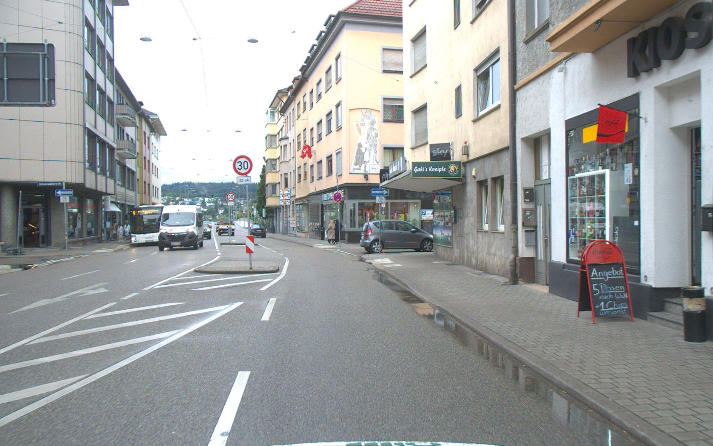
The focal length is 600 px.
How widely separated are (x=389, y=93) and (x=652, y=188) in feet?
108

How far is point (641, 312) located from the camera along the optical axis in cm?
876

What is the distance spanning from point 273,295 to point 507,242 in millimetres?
6103

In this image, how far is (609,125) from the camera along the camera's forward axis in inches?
343

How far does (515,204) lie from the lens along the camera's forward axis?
1399 cm

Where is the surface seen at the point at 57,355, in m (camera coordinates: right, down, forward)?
(-3.53, 1.50, 6.95)

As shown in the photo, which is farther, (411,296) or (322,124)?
(322,124)

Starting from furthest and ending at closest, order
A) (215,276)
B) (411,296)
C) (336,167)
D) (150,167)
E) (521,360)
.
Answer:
1. (150,167)
2. (336,167)
3. (215,276)
4. (411,296)
5. (521,360)

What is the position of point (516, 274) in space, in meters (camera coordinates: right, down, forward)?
(3.56, 1.21, 13.84)

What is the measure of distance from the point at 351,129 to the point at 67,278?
25.0 metres

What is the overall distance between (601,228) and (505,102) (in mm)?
5624

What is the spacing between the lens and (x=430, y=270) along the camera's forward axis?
18.1 meters

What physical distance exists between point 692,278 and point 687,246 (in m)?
0.44

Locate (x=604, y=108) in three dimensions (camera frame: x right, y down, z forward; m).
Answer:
(4.01, -1.75, 9.93)

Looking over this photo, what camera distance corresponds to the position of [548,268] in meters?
13.2

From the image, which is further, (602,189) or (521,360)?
(602,189)

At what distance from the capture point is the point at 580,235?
35.7ft

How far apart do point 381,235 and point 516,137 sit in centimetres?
1507

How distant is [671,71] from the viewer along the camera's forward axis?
8.14 m

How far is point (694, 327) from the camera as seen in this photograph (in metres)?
7.13

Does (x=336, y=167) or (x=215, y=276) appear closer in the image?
(x=215, y=276)

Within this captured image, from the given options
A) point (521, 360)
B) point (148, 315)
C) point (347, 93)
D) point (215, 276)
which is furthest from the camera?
point (347, 93)

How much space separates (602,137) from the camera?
9909 millimetres
